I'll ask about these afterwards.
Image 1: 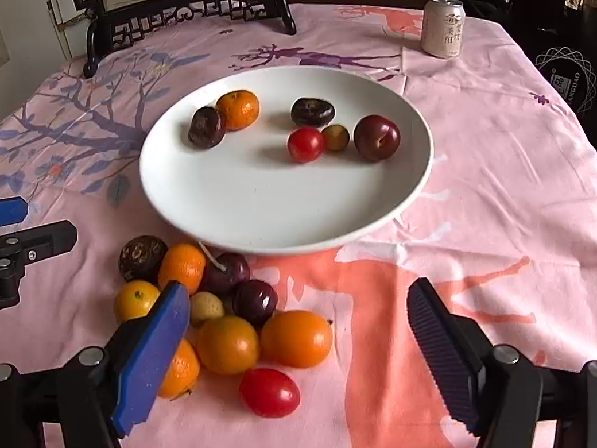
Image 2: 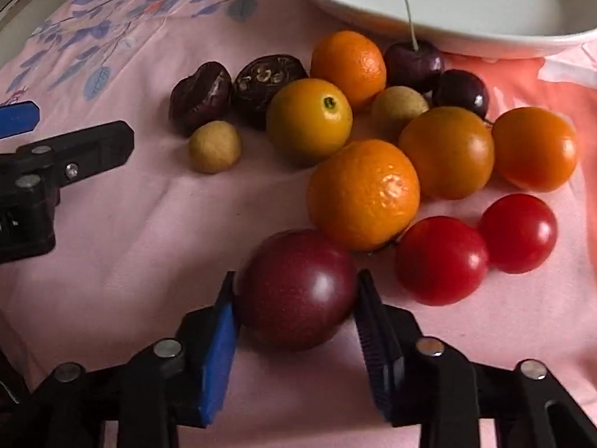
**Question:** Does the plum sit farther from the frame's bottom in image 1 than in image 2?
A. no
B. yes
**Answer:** B

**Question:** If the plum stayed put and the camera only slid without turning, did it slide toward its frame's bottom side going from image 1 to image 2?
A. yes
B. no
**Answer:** B

